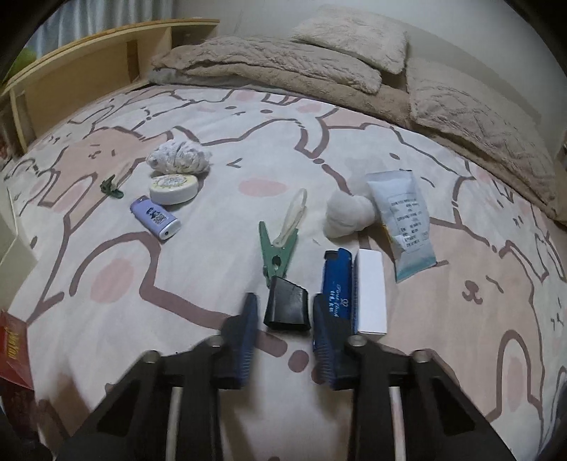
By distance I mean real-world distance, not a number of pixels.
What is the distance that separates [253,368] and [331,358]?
0.06 meters

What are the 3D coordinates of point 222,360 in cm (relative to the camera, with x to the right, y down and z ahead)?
(-2.3, 4.2, 7.0)

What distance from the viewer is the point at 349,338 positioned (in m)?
0.08

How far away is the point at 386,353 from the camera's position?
7.1 cm

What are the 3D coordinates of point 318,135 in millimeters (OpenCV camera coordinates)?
(52, -169, 308)

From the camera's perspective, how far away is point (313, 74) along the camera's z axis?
466mm

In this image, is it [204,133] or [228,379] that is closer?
[228,379]

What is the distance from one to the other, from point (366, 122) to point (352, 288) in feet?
1.24

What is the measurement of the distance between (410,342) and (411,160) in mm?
305

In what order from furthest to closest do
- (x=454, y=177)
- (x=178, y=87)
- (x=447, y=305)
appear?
(x=178, y=87)
(x=454, y=177)
(x=447, y=305)

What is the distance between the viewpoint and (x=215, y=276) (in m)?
0.15

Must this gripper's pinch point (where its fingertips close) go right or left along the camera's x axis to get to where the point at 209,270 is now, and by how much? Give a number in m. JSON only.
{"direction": "left", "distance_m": 0.054}

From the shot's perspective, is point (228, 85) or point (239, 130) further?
point (228, 85)

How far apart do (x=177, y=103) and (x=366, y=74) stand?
0.52 metres

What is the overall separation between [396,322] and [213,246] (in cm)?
14.8

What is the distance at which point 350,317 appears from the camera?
0.433 feet

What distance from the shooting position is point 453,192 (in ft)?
0.87

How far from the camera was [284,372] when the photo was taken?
112mm

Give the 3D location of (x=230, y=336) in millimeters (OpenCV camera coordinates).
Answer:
(-23, 38, 83)

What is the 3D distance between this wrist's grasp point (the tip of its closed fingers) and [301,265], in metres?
0.04

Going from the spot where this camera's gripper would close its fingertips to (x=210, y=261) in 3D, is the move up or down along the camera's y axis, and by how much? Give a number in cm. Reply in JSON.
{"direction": "up", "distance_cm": 2.4}

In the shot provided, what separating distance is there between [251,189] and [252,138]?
0.13m

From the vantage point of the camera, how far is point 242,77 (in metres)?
0.50

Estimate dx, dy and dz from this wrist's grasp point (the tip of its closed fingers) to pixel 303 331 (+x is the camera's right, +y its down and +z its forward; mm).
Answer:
(11, 19, 1)

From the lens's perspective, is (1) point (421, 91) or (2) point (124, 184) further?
(1) point (421, 91)

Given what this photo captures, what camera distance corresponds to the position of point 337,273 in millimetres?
153

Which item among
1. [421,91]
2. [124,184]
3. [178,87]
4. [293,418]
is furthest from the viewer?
[178,87]
